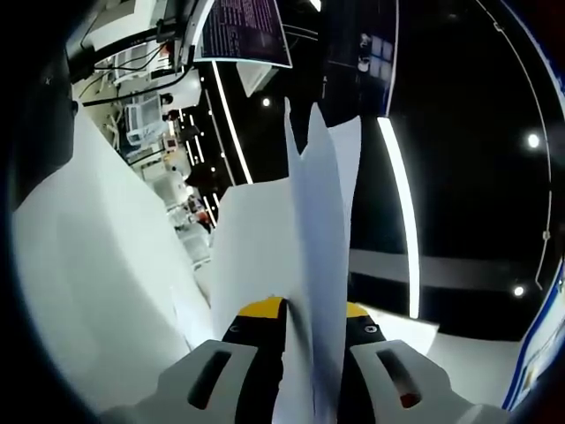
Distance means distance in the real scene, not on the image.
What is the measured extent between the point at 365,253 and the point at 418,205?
1.197 metres

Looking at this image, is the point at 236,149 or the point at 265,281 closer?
the point at 265,281

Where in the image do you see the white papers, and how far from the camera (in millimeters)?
(320, 265), 76 millimeters

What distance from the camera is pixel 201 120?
5.343 metres

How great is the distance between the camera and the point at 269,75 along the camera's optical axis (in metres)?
2.356

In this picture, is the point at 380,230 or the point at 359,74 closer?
the point at 359,74

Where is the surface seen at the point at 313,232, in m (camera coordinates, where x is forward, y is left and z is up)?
(0.080, -0.007, -0.009)

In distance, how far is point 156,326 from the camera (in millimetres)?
115

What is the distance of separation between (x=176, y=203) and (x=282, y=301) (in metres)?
2.439

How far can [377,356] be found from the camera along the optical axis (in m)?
0.049

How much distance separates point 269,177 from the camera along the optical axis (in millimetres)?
3828

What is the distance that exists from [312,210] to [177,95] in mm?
6628

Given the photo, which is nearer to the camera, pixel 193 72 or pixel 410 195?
pixel 410 195

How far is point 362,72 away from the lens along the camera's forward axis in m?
0.454

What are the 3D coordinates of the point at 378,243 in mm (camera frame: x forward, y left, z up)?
(2558, -1187, -451)

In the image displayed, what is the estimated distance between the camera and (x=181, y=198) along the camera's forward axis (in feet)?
6.758

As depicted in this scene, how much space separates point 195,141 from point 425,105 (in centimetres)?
654.0

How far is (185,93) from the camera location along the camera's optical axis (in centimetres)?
425.0
